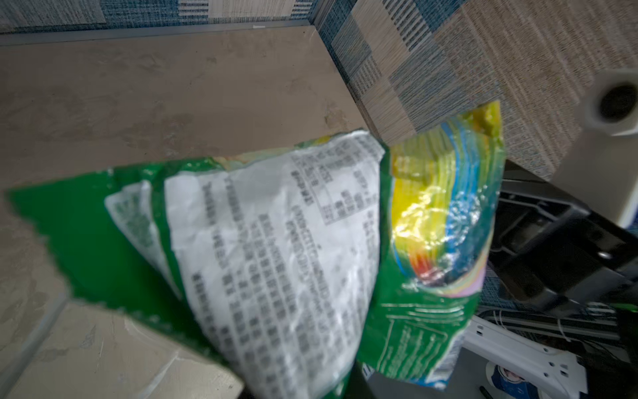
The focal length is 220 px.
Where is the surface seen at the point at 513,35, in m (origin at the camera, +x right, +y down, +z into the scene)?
(0.395, -0.279, 0.423)

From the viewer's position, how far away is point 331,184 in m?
0.07

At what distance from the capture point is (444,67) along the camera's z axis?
52.8cm

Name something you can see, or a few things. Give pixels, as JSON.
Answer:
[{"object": "white label", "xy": [276, 258]}]

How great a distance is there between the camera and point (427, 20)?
1.706 ft

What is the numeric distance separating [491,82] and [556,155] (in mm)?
185

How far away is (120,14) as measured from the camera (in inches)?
17.74

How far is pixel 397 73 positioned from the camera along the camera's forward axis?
62.0 cm

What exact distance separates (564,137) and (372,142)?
588 mm

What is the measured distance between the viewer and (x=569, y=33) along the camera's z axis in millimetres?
374

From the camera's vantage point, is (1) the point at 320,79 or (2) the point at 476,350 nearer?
(2) the point at 476,350

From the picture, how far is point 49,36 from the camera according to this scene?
401 millimetres

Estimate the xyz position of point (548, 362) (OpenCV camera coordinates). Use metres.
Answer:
(0.377, 0.247, 0.346)

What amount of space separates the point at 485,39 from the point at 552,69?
5.01 inches

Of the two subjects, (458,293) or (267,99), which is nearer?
(458,293)

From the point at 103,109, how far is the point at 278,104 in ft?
1.14

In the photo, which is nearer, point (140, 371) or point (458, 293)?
point (458, 293)

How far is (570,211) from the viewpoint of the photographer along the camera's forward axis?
142 millimetres
